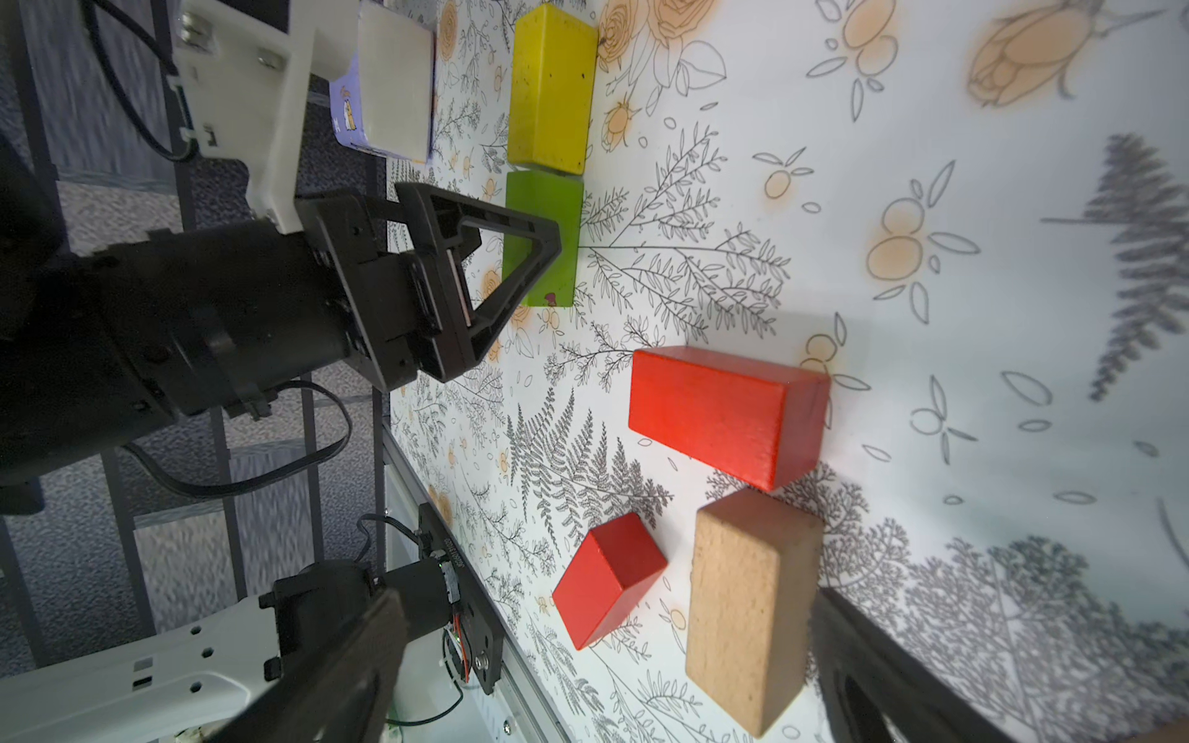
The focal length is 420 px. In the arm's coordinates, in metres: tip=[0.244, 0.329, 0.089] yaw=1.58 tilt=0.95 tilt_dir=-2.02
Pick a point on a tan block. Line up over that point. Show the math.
Tan block: at (749, 610)
Where the gripper would land: (733, 542)
Gap right in the picture ≈ 0.006 m
Gap up in the picture ≈ -0.018 m
Picture right, in the arm's axes = (cos(yaw), sin(yaw)) = (cos(1.58), sin(1.58)) = (-0.009, 1.000)
Picture up, in the arm's axes = (-sin(yaw), cos(yaw)) = (-1.000, -0.009)
Move = gap right * picture right + gap up * picture up = 0.006 * (-0.009, 1.000) + (-0.018) * (-1.000, -0.009) = (0.018, 0.006) m
Goal = tip + move = (0.244, 0.329) + (0.018, 0.006) = (0.262, 0.335) m
Length of the move = sqrt(0.018^2 + 0.006^2) = 0.019 m
Lined up before the move (within 0.02 m)? 0.019 < 0.02, so yes
